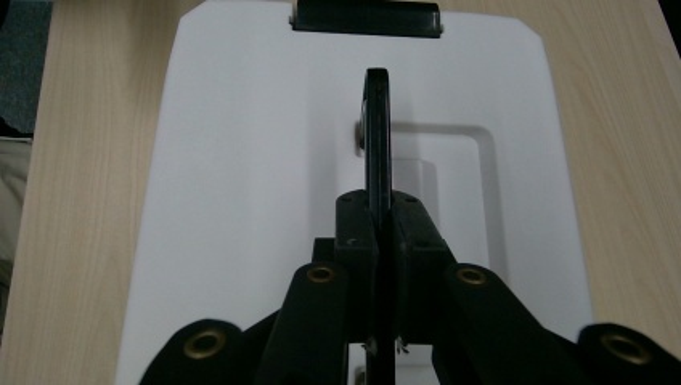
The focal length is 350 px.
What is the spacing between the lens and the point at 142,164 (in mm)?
288

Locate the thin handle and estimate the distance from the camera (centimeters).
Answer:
(375, 137), 10.3 centimeters

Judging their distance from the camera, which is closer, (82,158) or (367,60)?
(367,60)

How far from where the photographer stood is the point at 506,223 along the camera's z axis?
13.2 centimetres

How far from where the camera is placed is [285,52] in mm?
153

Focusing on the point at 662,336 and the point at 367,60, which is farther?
the point at 662,336

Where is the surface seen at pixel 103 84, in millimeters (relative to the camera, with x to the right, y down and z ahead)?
(-208, -95, 304)

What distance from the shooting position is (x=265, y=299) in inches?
4.32

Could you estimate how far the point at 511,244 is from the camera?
0.128 m

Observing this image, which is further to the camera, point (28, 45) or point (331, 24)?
point (28, 45)

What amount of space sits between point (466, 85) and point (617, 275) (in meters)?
0.249

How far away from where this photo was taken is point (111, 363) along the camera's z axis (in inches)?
9.69

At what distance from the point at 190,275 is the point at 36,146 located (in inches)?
10.82

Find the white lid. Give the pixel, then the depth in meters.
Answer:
(241, 199), 0.123 meters

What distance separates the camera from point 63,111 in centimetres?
29.5

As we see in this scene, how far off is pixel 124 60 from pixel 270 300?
30.7 cm

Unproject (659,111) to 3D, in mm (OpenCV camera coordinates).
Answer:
(310, -79, 336)

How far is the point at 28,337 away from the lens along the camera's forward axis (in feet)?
0.811

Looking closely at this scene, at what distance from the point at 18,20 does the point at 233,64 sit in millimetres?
1413
